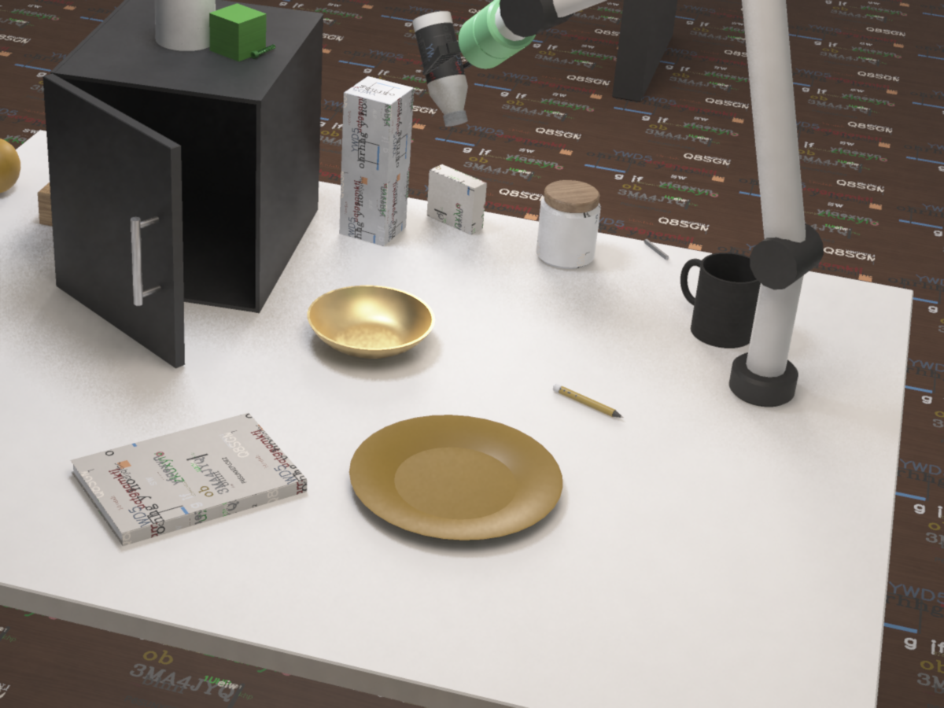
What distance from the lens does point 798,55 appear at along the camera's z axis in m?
5.158

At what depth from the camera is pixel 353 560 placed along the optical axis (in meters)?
1.773

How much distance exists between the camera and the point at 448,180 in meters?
2.404

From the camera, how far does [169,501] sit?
1809 mm

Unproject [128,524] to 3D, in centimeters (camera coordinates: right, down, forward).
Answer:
(-35.6, 17.7, 177.1)

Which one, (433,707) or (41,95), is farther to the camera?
(41,95)

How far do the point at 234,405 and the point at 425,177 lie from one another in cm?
230.9

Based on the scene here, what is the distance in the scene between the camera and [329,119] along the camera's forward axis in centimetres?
450.8

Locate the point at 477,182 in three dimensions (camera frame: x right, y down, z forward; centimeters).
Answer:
(0.8, -24.1, 239.6)

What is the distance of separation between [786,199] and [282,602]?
74.3 cm

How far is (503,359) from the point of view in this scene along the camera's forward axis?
2.135 m

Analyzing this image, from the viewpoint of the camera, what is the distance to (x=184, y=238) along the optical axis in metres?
2.335

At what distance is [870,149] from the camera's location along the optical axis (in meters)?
4.593

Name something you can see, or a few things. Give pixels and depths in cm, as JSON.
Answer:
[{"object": "pen", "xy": [586, 400], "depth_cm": 205.2}, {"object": "cube", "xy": [237, 31], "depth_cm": 211.6}]

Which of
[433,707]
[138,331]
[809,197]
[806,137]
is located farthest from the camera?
[806,137]

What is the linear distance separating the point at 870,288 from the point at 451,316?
0.599 meters

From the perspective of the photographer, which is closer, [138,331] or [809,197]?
[138,331]
